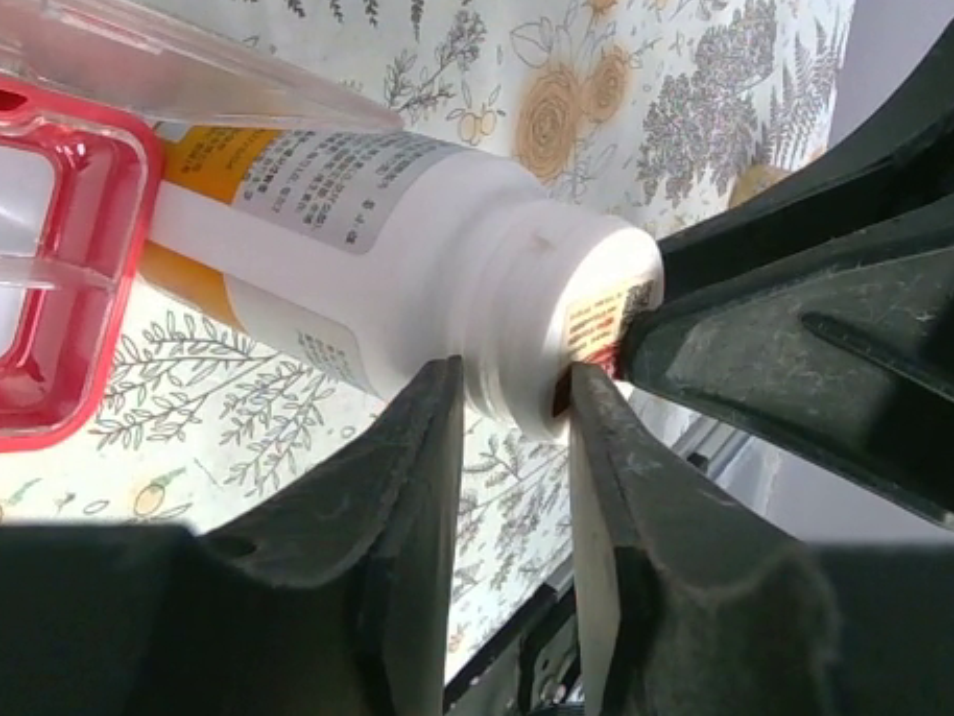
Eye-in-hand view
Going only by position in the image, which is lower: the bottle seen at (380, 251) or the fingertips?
In the image, the fingertips appear lower than the bottle seen at (380, 251).
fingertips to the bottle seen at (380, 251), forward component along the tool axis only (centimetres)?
1.3 centimetres.
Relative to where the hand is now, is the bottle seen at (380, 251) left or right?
It's left for the bottle seen at (380, 251).
